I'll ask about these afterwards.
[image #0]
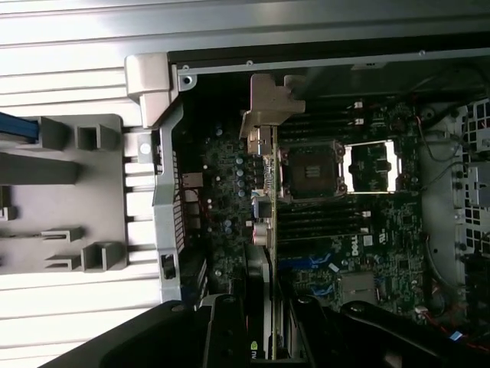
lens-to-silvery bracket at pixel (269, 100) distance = 13.2 cm
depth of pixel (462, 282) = 40.8 cm
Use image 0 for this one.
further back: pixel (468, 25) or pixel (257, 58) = pixel (468, 25)
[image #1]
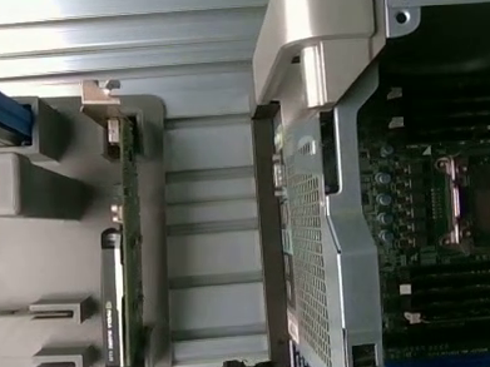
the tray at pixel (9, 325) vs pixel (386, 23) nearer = pixel (386, 23)
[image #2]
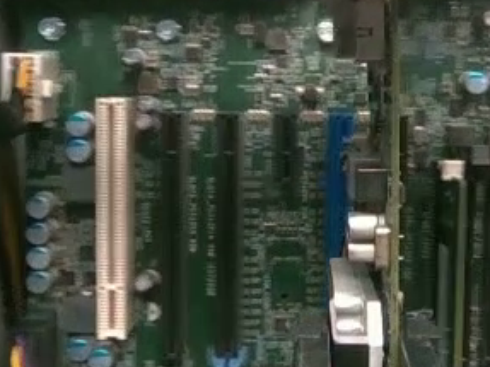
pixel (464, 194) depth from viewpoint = 24.7 cm
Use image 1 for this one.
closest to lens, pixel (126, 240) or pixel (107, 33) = pixel (126, 240)
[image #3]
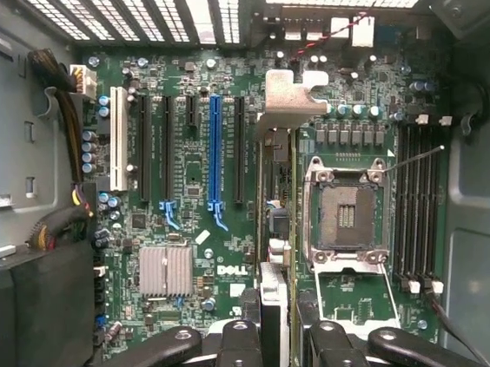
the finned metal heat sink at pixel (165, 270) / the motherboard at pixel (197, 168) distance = 9.3 cm
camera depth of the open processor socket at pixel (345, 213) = 29.9 cm
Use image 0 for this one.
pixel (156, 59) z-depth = 23.2 cm
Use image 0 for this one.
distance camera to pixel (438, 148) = 40.5 cm
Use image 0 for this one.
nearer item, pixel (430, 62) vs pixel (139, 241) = pixel (430, 62)
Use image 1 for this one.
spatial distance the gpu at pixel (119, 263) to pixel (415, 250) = 21.0 cm
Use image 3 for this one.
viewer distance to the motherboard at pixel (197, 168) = 30.1 cm
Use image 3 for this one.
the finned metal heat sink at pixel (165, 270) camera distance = 29.4 cm
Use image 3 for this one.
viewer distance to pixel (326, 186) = 29.7 cm
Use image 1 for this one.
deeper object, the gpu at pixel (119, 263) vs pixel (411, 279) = pixel (411, 279)
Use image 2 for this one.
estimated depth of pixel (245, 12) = 24.6 cm
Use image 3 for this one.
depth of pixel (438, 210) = 29.9 cm
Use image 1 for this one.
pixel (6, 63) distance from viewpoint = 37.1 cm
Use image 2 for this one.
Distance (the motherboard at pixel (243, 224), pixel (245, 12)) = 7.9 cm
